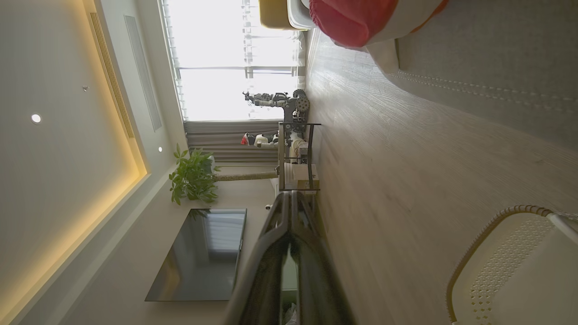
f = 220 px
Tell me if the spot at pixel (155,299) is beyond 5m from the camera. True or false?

False.

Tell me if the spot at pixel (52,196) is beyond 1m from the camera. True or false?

True.

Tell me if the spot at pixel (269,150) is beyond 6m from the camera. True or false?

False.

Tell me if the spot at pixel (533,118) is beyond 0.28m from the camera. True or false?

False.

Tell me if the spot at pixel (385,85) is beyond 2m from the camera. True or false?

False.

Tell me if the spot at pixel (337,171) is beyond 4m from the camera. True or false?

False.

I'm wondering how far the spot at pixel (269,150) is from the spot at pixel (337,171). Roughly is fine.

Approx. 2.6m.

